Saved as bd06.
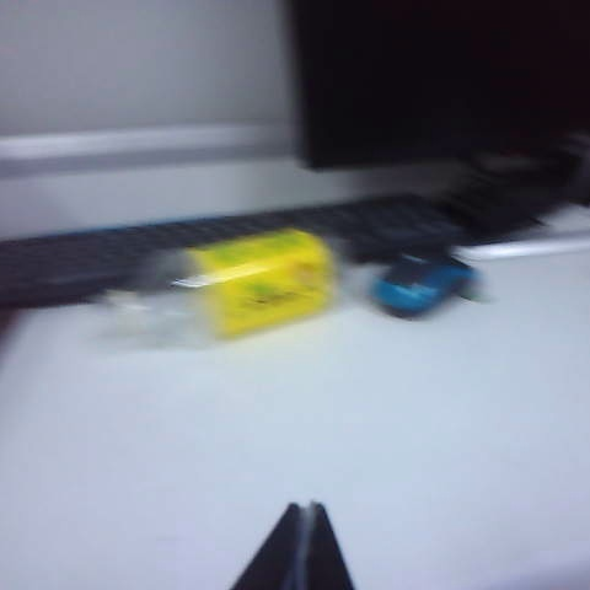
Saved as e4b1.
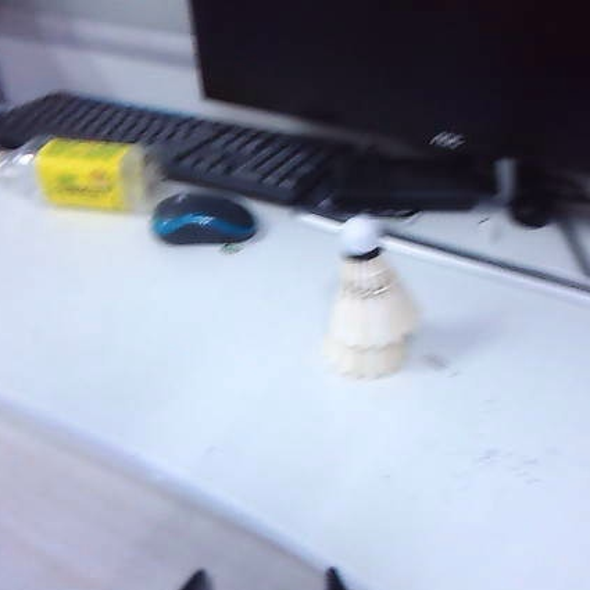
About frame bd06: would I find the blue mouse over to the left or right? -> right
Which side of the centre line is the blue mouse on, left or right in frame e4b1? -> left
